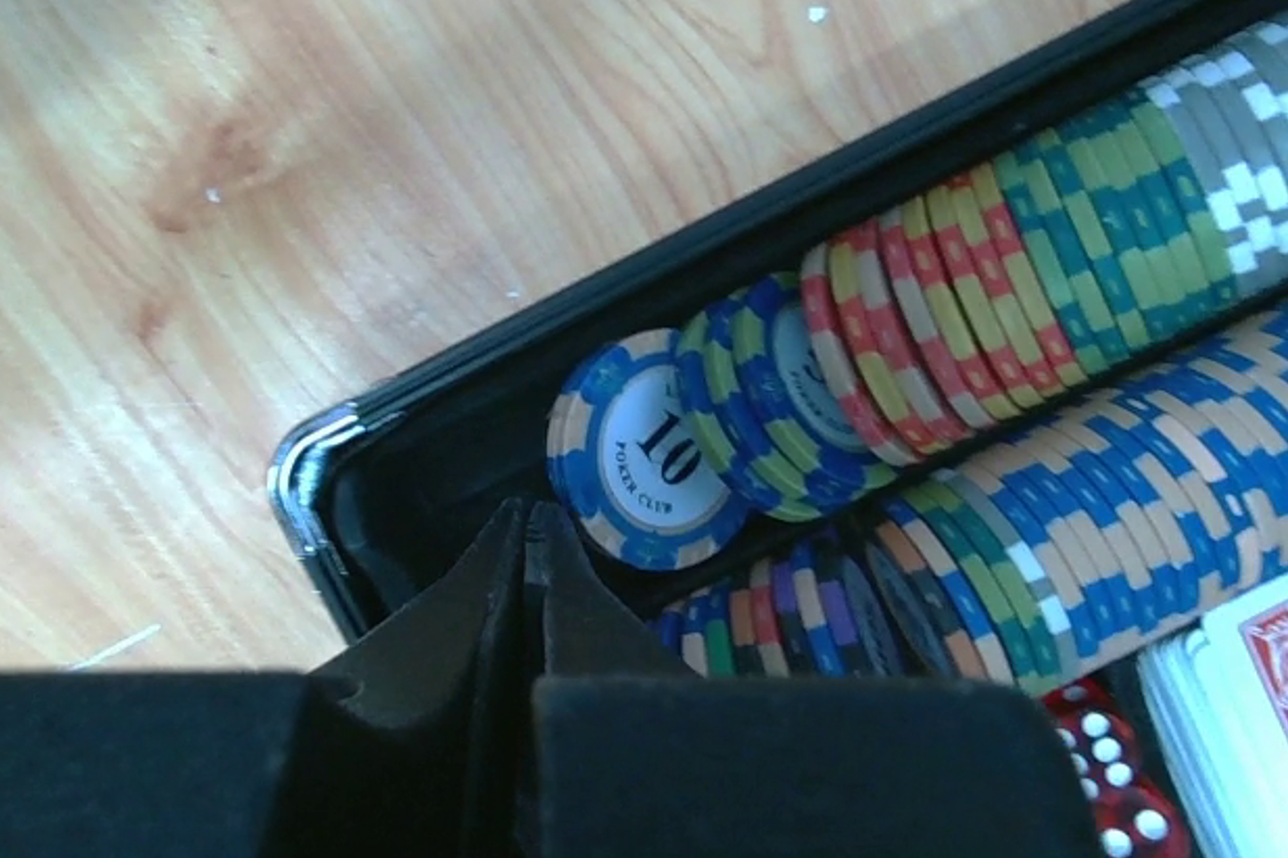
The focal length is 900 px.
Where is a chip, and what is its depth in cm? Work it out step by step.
Position in the image: (660, 514)
Endpoints: (594, 358), (682, 566)
Size in the image = √((682 - 594)² + (566 - 358)²) = 226 px
True size ≈ 3.8 cm
Distance from the camera = focal length × true size / size in the image = 900 × 3.8 / 226 = 15.1 cm
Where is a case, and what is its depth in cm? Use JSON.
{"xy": [397, 468], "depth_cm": 15.1}
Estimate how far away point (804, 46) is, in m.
0.170
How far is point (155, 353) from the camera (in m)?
0.172
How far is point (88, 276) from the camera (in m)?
0.170
